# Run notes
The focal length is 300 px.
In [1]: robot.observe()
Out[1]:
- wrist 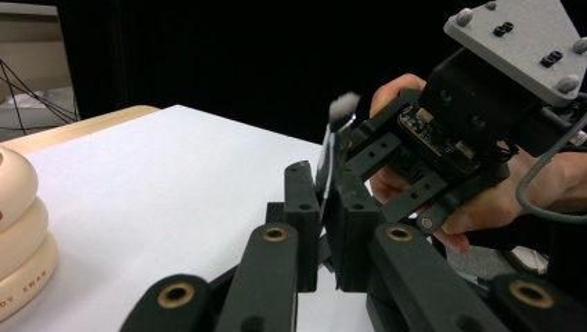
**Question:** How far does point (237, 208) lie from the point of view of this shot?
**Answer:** roughly 344 mm

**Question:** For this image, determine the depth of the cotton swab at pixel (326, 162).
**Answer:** roughly 90 mm

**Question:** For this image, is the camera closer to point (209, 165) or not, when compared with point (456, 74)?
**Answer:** no

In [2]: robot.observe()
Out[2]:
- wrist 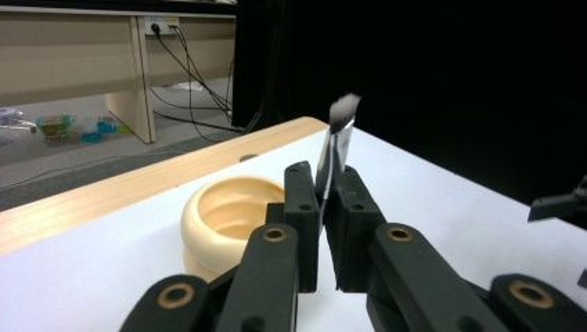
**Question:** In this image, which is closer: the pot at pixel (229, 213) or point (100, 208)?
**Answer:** the pot at pixel (229, 213)

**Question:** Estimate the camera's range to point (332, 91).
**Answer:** roughly 1260 mm

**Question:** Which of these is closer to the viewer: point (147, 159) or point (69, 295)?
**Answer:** point (69, 295)

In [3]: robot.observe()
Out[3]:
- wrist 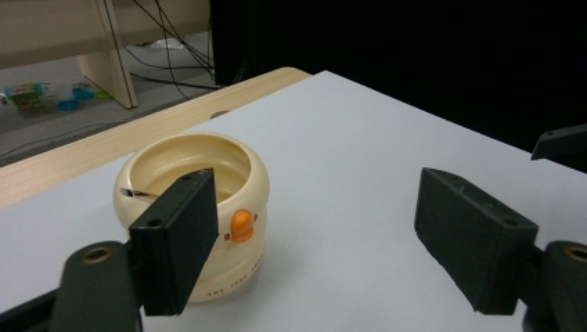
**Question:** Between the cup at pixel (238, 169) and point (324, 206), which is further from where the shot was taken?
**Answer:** point (324, 206)

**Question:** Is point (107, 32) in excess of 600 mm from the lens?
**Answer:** yes

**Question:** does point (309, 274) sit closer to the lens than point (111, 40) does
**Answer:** yes

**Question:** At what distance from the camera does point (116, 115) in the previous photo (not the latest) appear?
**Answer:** roughly 1829 mm

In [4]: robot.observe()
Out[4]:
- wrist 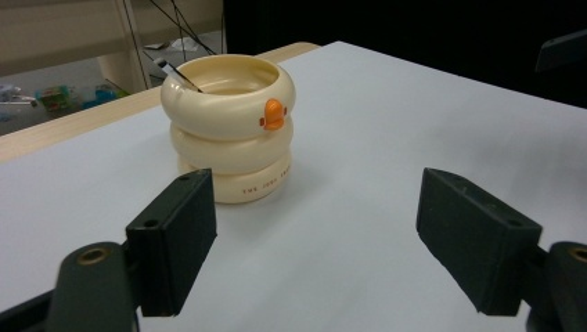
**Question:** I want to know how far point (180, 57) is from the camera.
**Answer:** roughly 2037 mm

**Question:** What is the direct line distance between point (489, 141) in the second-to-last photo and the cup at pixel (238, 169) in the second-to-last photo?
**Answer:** roughly 392 mm

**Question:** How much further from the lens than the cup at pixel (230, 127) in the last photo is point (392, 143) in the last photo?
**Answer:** roughly 141 mm

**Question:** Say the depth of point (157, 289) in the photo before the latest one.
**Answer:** roughly 70 mm

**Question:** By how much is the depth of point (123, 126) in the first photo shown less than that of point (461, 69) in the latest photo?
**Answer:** 432 mm

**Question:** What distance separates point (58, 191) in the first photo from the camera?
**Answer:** roughly 320 mm

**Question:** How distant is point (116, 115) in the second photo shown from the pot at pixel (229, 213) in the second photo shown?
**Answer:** roughly 1887 mm

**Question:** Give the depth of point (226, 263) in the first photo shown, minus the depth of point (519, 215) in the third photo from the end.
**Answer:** -191 mm

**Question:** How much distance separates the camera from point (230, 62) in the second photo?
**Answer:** roughly 1715 mm

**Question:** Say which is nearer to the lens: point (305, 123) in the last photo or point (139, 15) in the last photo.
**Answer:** point (305, 123) in the last photo

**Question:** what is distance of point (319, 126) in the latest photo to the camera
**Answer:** roughly 361 mm

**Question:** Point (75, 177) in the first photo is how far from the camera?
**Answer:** roughly 347 mm

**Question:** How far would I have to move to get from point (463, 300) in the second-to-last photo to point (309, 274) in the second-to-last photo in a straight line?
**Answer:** roughly 133 mm

